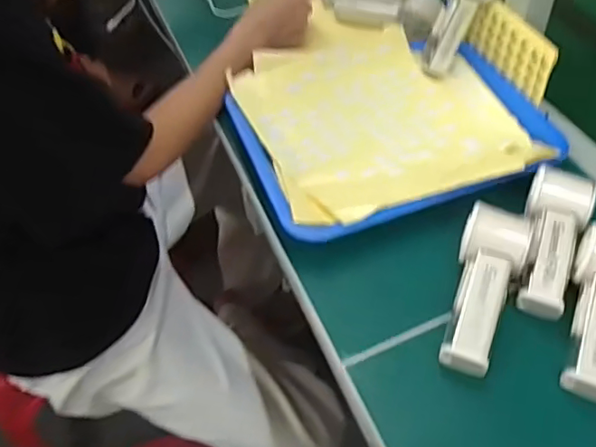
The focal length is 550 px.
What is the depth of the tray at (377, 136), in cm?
64.6
